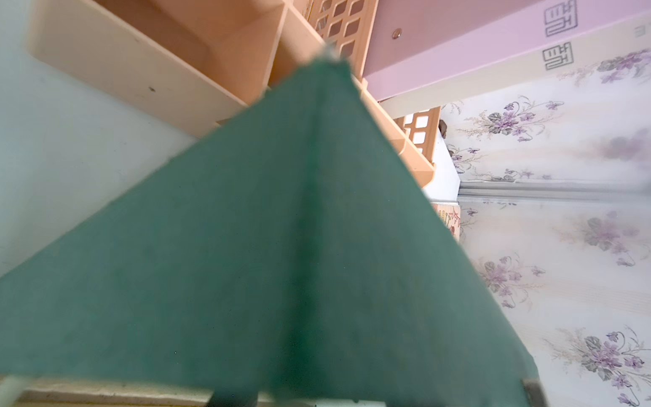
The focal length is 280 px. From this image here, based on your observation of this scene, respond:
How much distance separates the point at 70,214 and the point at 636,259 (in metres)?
0.867

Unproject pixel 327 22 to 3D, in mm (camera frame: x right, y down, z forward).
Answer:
(2, -157, 262)

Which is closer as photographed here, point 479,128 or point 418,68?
point 418,68

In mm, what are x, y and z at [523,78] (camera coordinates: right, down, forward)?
(119, -71, 171)

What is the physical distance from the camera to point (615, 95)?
1.518 ft

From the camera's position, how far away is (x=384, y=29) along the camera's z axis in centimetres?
22.5

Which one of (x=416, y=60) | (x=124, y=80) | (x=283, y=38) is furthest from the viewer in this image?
(x=416, y=60)

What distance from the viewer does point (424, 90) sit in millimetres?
207

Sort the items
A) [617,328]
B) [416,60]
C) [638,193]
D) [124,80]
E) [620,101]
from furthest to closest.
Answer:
[638,193]
[617,328]
[620,101]
[416,60]
[124,80]

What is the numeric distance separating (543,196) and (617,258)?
0.176m

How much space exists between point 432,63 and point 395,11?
69 millimetres

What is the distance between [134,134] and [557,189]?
0.824 metres

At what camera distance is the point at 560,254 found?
2.083 ft

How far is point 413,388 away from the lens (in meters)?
0.032

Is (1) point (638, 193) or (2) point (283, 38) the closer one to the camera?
(2) point (283, 38)

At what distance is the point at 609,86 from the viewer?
1.484ft

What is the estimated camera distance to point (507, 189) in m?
0.730

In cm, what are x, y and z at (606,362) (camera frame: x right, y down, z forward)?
(52.3, 27.7, 53.1)

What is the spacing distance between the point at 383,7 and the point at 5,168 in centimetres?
26.7

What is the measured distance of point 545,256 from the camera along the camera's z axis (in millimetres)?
649

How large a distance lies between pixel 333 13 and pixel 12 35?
0.221 metres

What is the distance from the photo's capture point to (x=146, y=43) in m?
0.106

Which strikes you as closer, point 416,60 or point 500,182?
point 416,60
